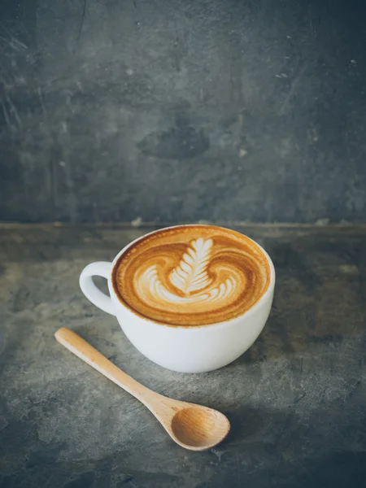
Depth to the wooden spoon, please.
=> 20.6 in
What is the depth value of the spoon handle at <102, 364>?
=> 21.9 in
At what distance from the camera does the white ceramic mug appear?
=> 20.2 in
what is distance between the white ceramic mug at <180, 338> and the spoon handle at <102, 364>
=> 2.7 in
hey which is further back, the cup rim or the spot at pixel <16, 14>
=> The spot at pixel <16, 14>
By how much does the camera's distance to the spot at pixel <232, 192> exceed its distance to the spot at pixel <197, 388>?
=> 5.6 in
